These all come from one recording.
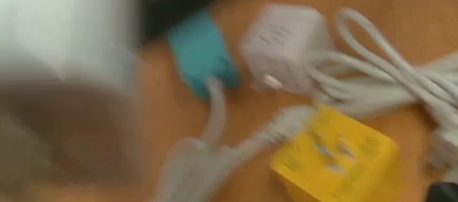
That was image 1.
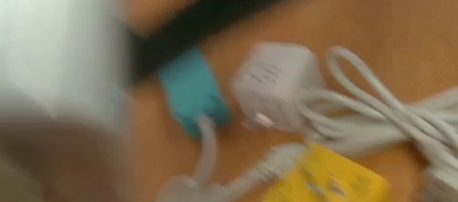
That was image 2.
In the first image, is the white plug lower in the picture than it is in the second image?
no
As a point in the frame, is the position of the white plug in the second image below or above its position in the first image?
below
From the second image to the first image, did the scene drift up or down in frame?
up
